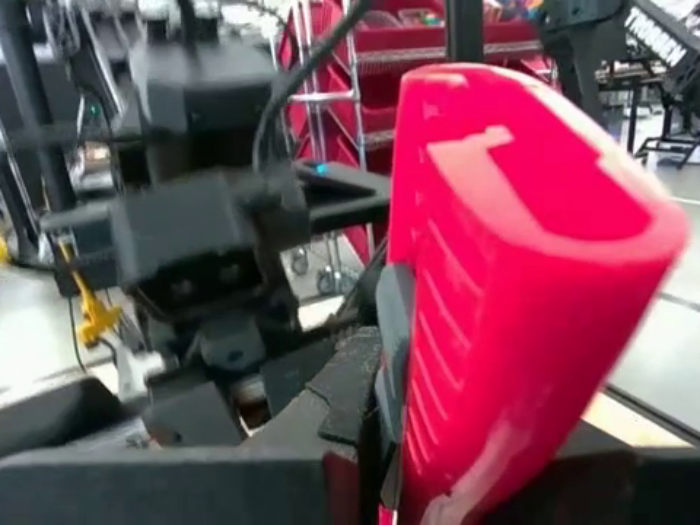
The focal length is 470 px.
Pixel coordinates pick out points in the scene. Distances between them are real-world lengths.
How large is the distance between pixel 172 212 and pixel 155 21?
0.116 meters

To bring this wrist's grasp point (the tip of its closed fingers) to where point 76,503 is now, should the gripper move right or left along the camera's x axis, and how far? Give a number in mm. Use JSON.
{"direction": "left", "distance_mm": 33}

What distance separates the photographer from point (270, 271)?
0.636 feet

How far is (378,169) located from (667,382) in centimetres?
145.2

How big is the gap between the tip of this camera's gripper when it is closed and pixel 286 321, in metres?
0.104

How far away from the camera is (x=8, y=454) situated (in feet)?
0.561

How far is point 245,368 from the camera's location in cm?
19.0

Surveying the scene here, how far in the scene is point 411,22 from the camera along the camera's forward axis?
2066 mm

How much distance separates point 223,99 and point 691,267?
314.1 centimetres

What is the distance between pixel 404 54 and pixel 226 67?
2.010 meters

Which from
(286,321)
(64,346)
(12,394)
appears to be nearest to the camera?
(286,321)

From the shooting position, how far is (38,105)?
85.6 cm

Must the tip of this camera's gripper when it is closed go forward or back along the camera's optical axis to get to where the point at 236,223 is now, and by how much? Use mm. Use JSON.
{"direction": "forward", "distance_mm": 59}

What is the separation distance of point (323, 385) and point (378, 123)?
2.074 metres

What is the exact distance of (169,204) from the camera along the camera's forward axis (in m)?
0.167

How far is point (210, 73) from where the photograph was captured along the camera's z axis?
0.664 ft

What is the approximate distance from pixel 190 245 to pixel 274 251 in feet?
0.116

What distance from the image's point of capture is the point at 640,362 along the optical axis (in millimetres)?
1892

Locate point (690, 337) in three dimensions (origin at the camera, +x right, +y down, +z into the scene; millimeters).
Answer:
(1486, 328, 2001)

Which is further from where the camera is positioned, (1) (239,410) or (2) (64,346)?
(2) (64,346)

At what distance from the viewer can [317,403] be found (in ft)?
0.230

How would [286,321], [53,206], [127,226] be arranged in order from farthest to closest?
[53,206] > [286,321] > [127,226]

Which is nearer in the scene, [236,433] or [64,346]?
[236,433]

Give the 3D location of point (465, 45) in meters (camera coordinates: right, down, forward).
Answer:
(0.128, -0.239, 0.519)

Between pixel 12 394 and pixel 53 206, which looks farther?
pixel 53 206

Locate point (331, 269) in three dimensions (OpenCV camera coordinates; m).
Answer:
(-0.110, 0.041, 2.920)

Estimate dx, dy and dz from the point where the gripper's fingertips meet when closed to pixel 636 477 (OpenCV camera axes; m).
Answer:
(0.010, -0.003, -0.073)
